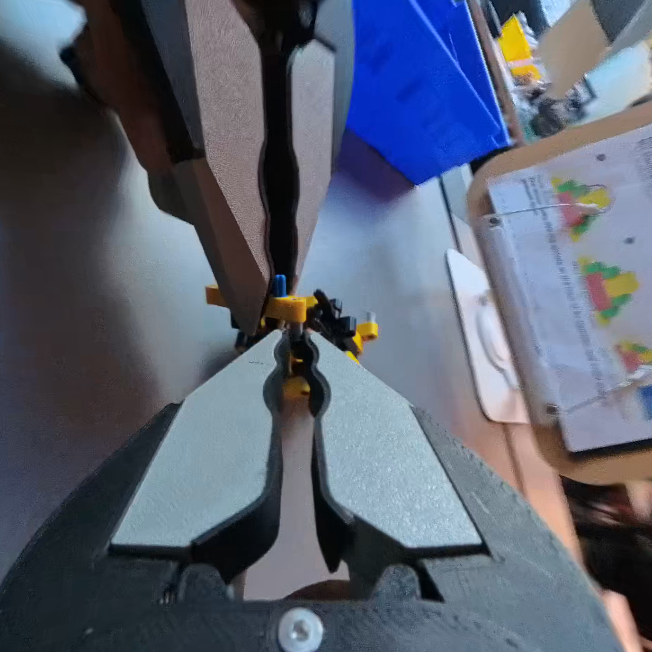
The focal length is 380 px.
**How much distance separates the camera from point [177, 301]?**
18.8 centimeters

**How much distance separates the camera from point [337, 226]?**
33.2 centimeters

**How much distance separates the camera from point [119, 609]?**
4.9 centimeters

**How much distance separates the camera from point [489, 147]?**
44.8 centimeters

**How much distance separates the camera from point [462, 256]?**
54.6 centimeters

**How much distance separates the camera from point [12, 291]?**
13.6 centimeters

